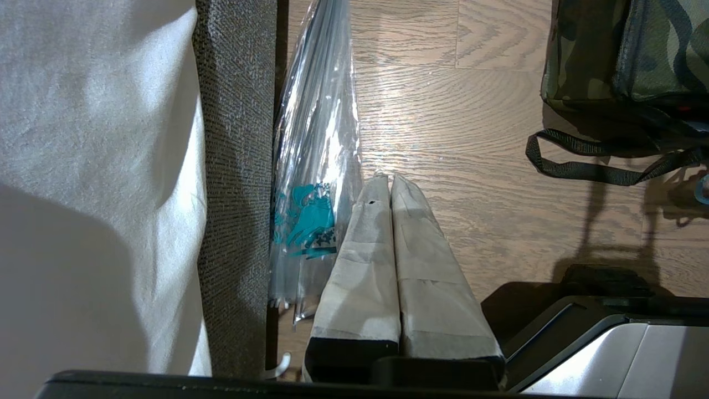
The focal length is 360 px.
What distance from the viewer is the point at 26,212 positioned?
0.138 meters

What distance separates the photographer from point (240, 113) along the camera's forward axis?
0.322 m

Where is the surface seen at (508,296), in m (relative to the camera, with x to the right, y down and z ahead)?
(0.240, 0.145, 0.572)

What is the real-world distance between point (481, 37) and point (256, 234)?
44.9 cm

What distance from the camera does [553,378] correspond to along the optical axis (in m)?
0.367

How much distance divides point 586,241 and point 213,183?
560mm

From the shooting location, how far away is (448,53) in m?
0.555

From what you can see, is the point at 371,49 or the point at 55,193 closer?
the point at 55,193

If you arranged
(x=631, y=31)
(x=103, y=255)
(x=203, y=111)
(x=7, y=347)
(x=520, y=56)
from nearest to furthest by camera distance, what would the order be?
(x=7, y=347) < (x=103, y=255) < (x=203, y=111) < (x=631, y=31) < (x=520, y=56)

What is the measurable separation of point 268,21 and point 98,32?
27.5 centimetres

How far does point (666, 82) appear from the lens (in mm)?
384

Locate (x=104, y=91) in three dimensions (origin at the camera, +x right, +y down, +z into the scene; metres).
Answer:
(-0.118, -0.053, 0.164)

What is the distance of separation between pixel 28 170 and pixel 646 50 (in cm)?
52.2

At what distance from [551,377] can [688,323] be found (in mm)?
148

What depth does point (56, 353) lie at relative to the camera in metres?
0.154

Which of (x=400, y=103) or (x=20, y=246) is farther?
(x=400, y=103)

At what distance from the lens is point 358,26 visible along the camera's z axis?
0.556m

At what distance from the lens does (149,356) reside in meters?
0.204

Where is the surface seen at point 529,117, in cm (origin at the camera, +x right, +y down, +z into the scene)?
(26.7, -13.7, 55.8)

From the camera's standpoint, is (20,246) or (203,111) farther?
(203,111)

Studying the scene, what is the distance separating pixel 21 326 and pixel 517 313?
59.6 cm

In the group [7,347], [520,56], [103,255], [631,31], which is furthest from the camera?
[520,56]

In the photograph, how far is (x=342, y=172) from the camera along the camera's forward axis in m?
0.504
